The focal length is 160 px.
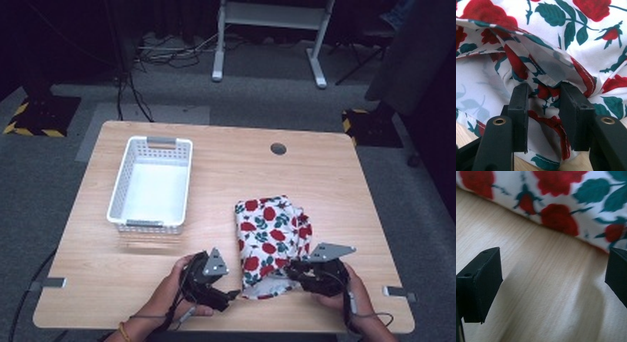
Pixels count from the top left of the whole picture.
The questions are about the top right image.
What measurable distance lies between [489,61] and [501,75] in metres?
0.02

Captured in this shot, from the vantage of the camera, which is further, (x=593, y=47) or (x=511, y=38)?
(x=593, y=47)

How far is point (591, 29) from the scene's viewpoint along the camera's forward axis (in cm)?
12.7

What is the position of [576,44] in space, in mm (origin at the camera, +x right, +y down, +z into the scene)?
(26, -31, 119)

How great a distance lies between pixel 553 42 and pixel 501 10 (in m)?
0.04

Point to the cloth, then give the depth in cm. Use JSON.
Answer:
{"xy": [541, 94], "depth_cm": 10.1}

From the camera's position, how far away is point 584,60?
0.354ft

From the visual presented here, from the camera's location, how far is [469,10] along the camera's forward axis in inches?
3.71

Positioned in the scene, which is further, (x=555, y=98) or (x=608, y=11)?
(x=608, y=11)

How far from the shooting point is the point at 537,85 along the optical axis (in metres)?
0.10

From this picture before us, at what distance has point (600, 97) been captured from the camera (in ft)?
0.34

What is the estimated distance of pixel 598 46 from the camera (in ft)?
0.39

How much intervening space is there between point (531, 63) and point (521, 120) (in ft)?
0.12

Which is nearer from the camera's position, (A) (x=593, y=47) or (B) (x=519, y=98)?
(B) (x=519, y=98)

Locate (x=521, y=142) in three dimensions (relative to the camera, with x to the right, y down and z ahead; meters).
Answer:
(-0.010, 0.027, 0.074)

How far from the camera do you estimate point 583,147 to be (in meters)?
0.08

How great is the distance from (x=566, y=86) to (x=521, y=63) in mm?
31

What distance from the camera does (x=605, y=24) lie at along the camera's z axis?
0.429ft
